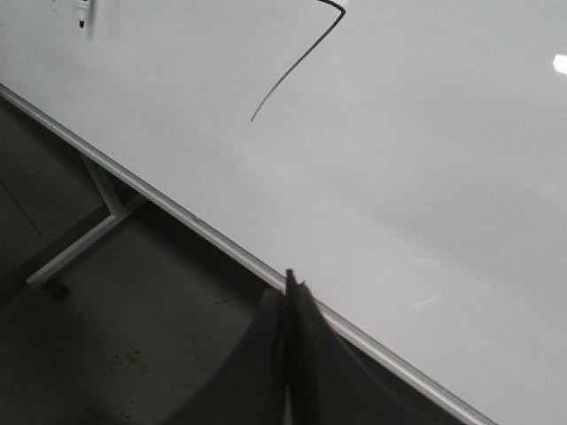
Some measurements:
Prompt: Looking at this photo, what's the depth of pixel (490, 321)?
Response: 13.9in

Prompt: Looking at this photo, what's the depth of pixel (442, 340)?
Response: 15.0in

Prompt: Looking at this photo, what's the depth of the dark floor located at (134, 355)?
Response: 43.3in

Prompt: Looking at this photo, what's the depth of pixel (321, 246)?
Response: 16.9in

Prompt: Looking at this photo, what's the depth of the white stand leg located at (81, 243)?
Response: 47.8in

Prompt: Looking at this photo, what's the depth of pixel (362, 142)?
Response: 15.0in

